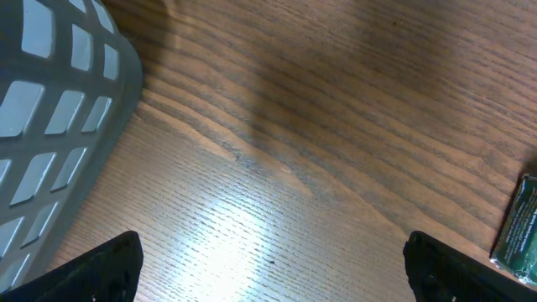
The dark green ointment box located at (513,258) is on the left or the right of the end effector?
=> Right, judging by the image.
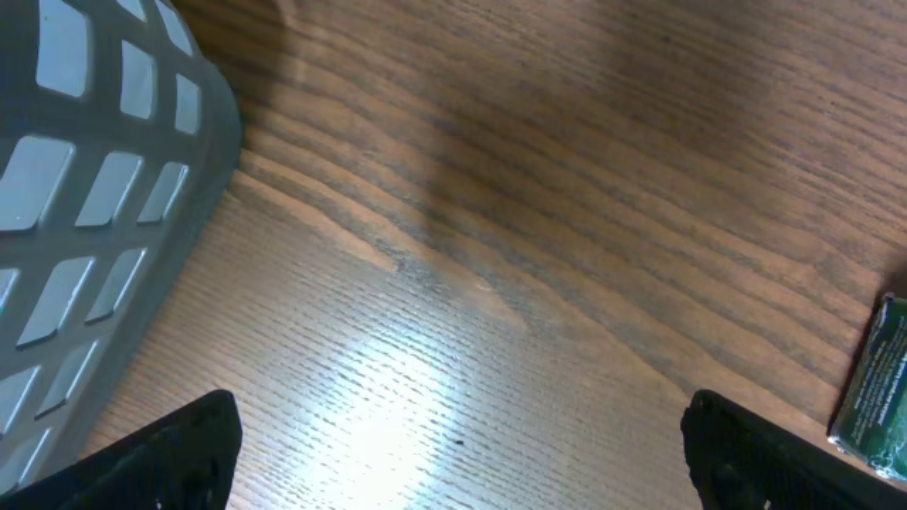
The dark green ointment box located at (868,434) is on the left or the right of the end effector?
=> Right, judging by the image.
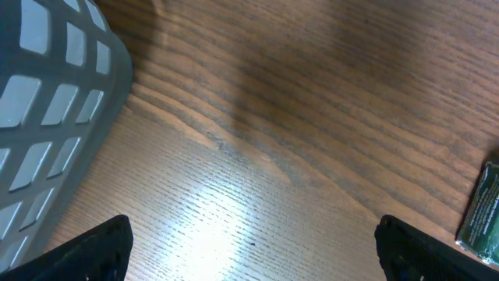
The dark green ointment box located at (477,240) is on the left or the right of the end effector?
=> Right, judging by the image.
